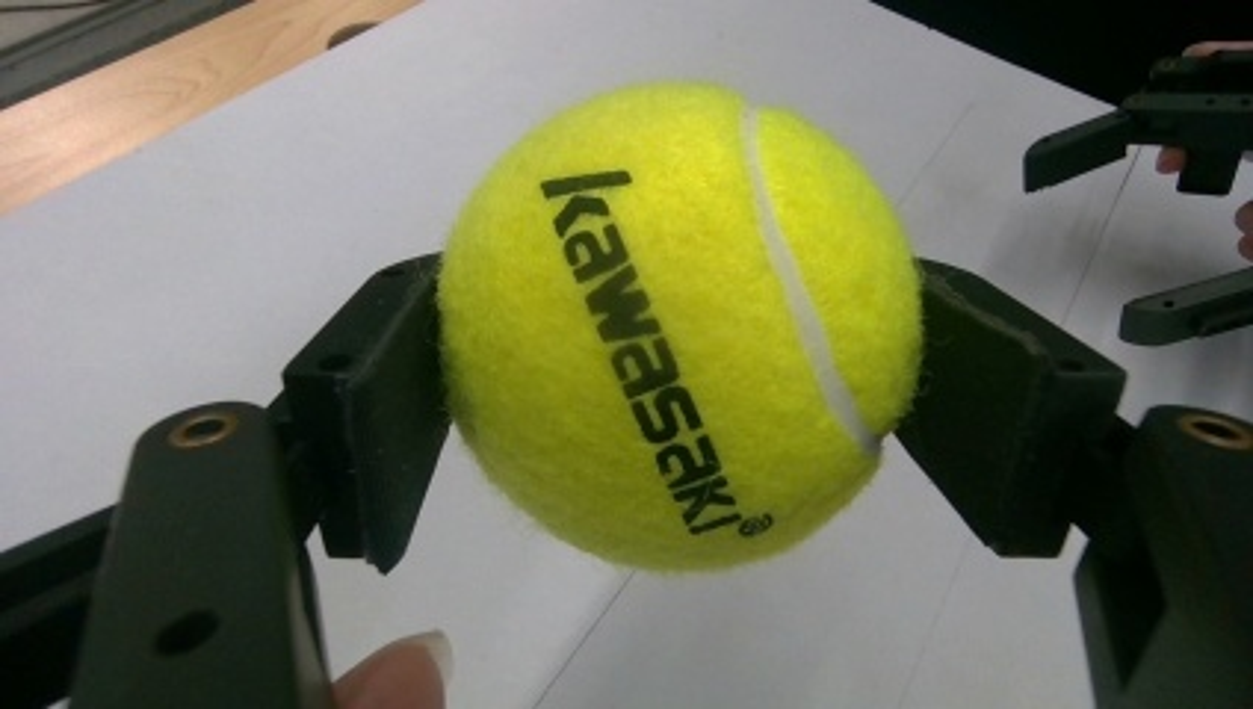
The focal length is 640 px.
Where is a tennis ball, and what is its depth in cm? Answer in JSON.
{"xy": [681, 317], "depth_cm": 7.6}
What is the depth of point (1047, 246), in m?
0.329
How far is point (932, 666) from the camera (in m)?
0.211
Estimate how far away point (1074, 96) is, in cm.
41.2
